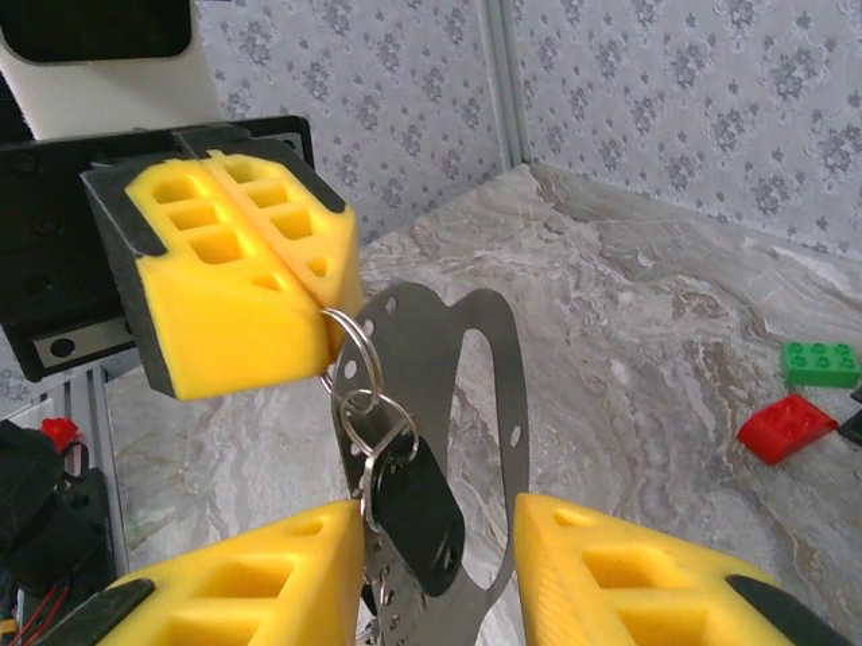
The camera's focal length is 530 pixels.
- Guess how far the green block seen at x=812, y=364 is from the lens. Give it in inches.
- It's about 16.5 in away.
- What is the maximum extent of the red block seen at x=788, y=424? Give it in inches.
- My estimate is 2.3 in.
